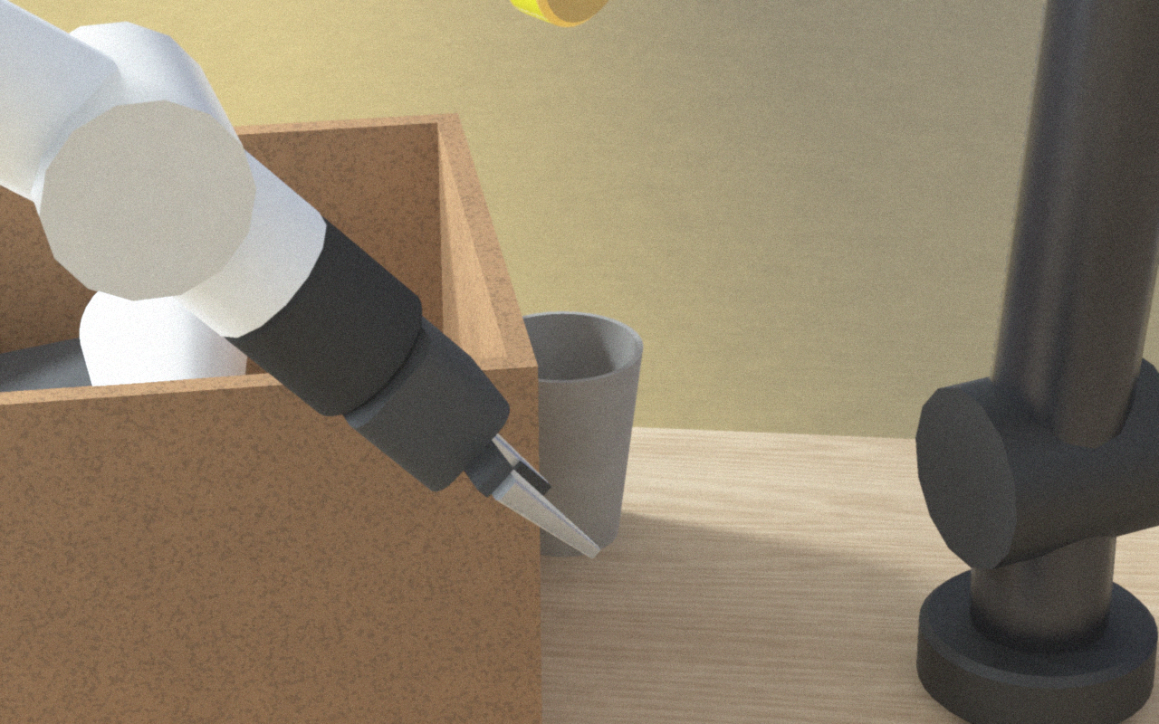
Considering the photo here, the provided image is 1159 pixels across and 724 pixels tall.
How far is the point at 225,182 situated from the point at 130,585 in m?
0.327

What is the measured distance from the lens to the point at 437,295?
5.218ft

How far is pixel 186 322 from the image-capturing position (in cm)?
136.4

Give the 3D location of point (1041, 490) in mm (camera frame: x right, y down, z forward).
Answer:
(211, 59, 1369)

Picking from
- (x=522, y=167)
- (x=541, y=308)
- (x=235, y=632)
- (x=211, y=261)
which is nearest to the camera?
(x=211, y=261)

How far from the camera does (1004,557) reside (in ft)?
4.538

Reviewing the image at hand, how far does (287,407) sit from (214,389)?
0.107ft

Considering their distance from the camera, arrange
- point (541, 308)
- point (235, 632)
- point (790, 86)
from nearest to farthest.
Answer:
point (235, 632) → point (541, 308) → point (790, 86)

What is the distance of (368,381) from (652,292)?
7.781 feet

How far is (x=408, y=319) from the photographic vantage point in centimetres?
110.2

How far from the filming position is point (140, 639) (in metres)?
1.323

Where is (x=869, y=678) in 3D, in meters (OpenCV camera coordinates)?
(0.143, 0.156, 1.476)

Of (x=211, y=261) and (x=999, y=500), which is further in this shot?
(x=999, y=500)

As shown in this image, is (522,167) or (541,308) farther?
(522,167)

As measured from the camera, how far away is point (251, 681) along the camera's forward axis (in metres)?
1.341

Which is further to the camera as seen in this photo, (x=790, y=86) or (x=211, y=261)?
(x=790, y=86)

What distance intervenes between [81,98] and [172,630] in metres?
0.365

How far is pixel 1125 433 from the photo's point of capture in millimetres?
1387

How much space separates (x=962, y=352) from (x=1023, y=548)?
1950 millimetres

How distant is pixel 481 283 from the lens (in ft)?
4.556

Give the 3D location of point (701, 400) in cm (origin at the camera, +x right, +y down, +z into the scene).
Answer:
(13.1, 4.1, 321.5)

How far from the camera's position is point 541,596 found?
154.7 centimetres

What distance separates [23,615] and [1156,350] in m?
2.200
